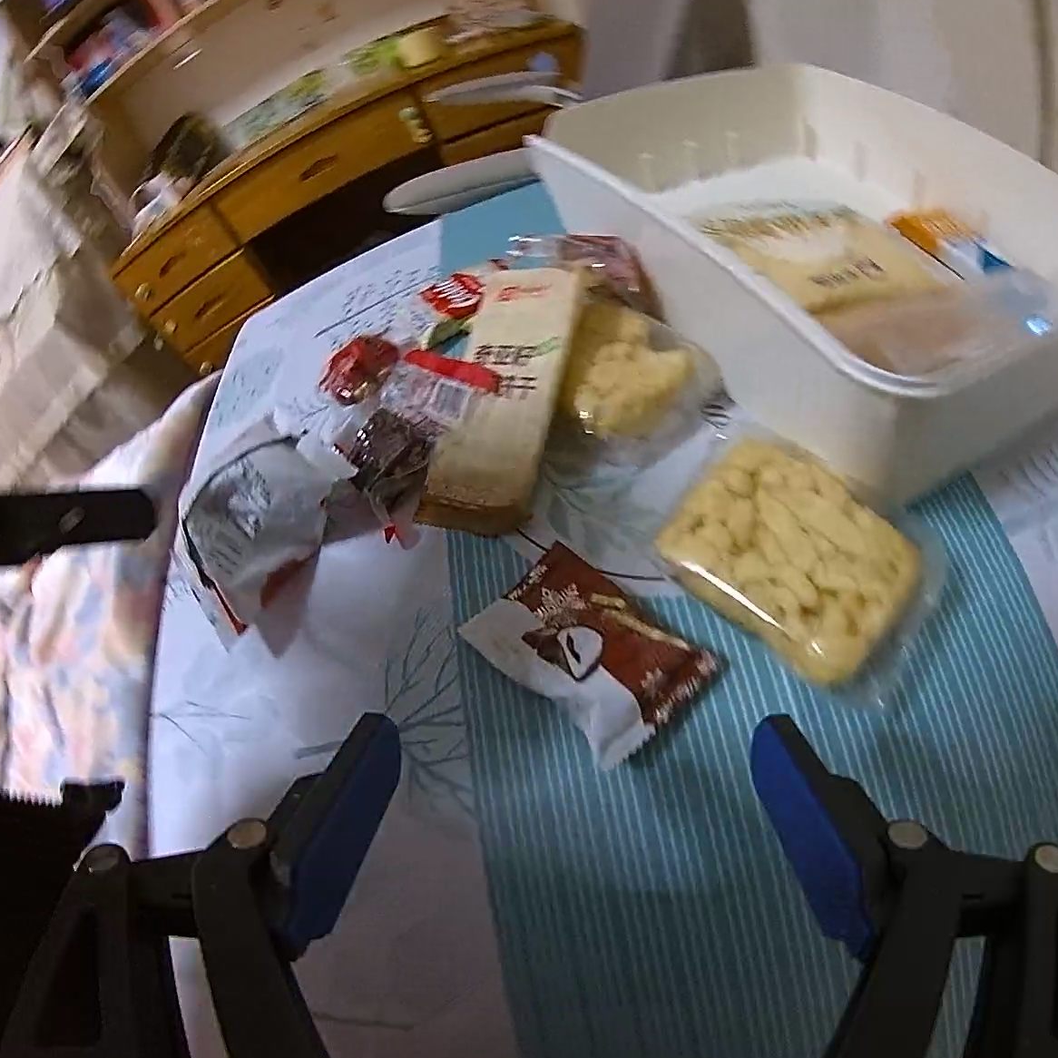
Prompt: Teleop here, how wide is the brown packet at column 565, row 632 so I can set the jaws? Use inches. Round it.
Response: 2 in

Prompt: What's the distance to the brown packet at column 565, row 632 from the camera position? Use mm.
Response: 196 mm

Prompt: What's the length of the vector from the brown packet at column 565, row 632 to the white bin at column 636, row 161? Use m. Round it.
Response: 0.34 m

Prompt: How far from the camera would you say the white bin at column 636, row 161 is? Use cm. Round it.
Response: 32 cm

